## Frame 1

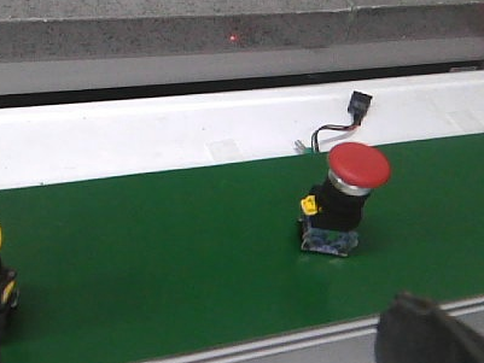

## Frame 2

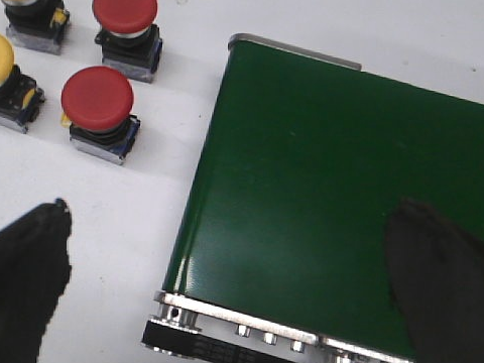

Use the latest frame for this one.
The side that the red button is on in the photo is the left.
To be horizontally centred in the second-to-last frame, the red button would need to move left.
